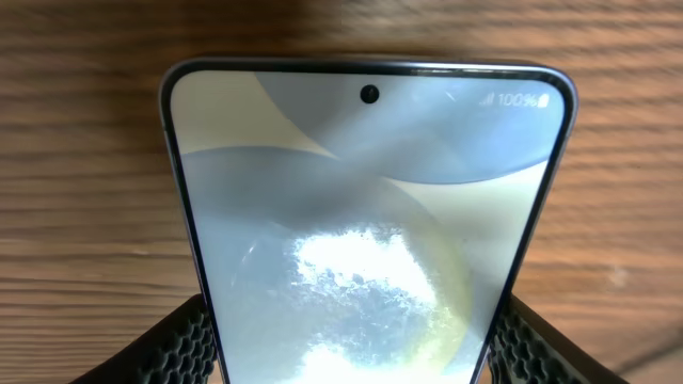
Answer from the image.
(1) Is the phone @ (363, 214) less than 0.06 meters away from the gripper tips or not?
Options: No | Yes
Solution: Yes
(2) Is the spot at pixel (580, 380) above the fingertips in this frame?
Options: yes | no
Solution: no
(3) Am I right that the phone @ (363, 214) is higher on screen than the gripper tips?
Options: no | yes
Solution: yes
